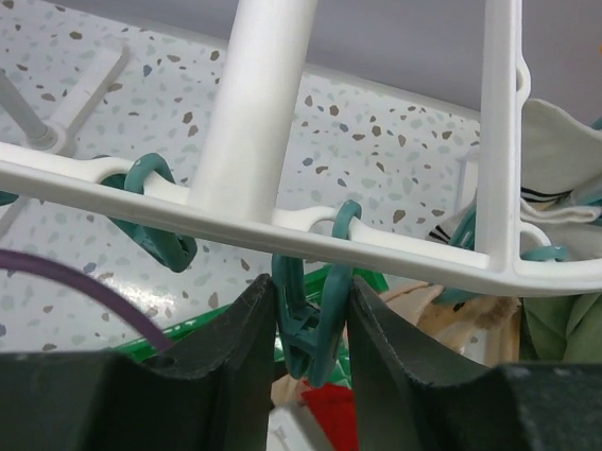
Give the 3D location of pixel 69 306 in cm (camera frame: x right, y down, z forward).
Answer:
(-27.4, 9.6, 49.9)

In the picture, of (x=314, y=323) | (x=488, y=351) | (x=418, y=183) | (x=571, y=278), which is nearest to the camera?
(x=571, y=278)

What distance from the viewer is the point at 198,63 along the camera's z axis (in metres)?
0.64

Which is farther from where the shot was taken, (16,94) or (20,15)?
(20,15)

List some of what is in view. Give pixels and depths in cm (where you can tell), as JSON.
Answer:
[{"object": "teal pin", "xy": [308, 345], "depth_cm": 13.3}, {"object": "hanger", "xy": [412, 246]}, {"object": "white sock", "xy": [573, 180]}]

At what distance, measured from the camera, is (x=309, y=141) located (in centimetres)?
60.9

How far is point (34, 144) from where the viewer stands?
0.54 metres

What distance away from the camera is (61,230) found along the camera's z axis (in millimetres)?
531

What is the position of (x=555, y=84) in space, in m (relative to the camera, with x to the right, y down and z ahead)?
(0.373, -0.207, 0.596)

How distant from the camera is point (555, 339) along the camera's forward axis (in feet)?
1.35

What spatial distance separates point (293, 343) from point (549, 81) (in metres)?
0.64

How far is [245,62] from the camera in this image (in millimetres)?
109

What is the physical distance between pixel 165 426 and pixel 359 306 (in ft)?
0.24

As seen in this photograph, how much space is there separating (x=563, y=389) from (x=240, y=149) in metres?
0.09

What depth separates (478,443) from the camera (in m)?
0.04

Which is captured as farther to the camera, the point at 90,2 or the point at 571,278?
the point at 90,2

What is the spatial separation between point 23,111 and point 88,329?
0.854ft

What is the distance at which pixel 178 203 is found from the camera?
3.88 inches
